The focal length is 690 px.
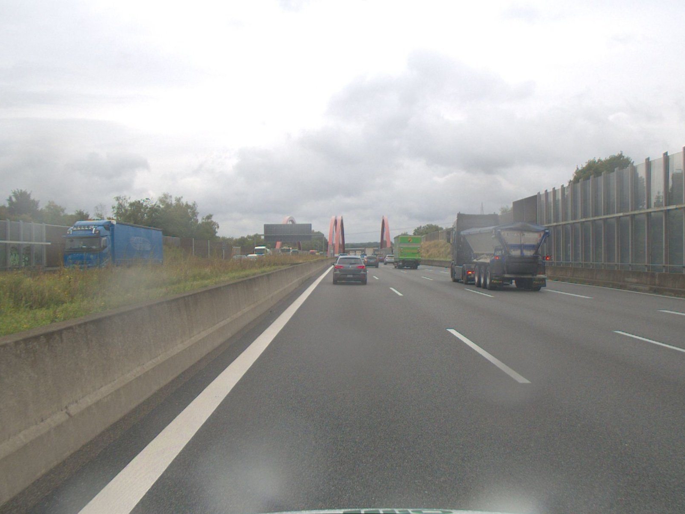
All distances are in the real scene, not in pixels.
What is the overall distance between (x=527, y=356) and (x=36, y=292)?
7.06m

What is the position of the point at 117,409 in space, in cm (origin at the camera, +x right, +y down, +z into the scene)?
(-204, 131, 633)

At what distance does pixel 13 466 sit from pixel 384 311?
47.7 ft

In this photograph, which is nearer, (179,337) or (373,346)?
(179,337)

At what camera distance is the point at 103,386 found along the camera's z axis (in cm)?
616

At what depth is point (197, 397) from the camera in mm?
7440

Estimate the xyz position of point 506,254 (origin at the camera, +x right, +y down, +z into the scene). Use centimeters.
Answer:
(700, -12, 2925)

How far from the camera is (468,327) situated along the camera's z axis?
14620 mm

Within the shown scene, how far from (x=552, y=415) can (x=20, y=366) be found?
469cm

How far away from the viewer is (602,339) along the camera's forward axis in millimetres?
12604

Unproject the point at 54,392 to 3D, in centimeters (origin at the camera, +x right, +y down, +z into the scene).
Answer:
(-213, 95, 518)

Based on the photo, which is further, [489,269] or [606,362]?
[489,269]

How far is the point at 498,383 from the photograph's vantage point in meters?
8.24

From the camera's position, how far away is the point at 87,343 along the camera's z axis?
19.6ft

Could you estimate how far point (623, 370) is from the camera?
920 centimetres

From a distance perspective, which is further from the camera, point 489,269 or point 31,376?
point 489,269

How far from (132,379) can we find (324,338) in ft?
19.9

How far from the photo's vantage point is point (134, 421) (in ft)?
20.8

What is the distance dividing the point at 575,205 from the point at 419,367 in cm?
4138

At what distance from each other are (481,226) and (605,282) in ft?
23.8

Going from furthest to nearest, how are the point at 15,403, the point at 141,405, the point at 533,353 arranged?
1. the point at 533,353
2. the point at 141,405
3. the point at 15,403

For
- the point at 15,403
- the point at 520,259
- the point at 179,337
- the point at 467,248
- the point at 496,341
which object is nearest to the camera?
the point at 15,403

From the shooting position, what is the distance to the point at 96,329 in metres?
6.18
